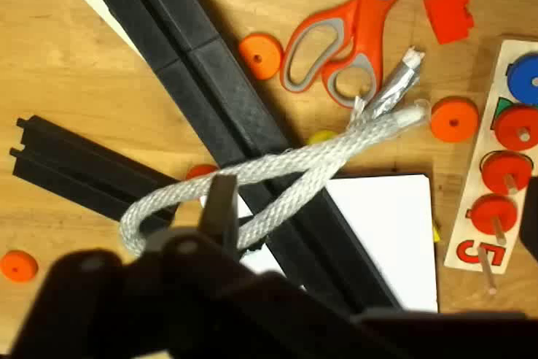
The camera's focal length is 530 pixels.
Starting your eye at the orange disc @ (x=262, y=49) in the image and moving it to the blue disc @ (x=533, y=75), does your gaze move left or right?
Right
If the orange disc @ (x=262, y=49) is dragged toward the blue disc @ (x=533, y=75), which side of the orange disc @ (x=262, y=49) leads, left or right?
Right
